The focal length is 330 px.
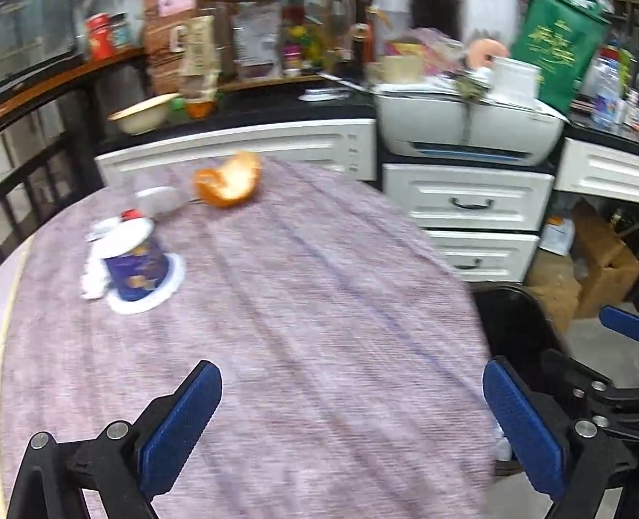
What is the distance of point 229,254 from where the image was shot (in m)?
0.334

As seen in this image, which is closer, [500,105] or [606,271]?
[500,105]

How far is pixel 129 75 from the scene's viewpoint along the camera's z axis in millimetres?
971

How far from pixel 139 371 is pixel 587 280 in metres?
1.289

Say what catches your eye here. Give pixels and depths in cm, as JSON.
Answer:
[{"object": "blue paper cup", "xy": [134, 266], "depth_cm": 27.1}, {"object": "orange peel", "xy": [229, 184], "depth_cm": 39.0}, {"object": "green bag", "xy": [559, 50], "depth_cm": 49.5}, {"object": "printer", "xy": [469, 130], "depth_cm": 57.0}, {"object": "table stand white drawers", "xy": [469, 202], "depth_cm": 72.4}]

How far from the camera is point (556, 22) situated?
1.519 ft

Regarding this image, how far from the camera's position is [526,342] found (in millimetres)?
456

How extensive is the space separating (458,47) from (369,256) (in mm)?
714

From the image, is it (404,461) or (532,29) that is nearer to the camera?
(404,461)

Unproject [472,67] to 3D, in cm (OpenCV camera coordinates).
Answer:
(43.9, -58.0, 77.7)

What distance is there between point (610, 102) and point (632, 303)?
99.1 centimetres

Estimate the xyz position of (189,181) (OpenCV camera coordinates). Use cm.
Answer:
(-21.4, -12.7, 49.5)

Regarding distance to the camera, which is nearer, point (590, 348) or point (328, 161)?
point (328, 161)

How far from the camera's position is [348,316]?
256mm

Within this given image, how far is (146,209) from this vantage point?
0.367 m

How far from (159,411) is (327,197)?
34.8cm

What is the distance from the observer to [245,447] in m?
0.180

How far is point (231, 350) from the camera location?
0.240 metres
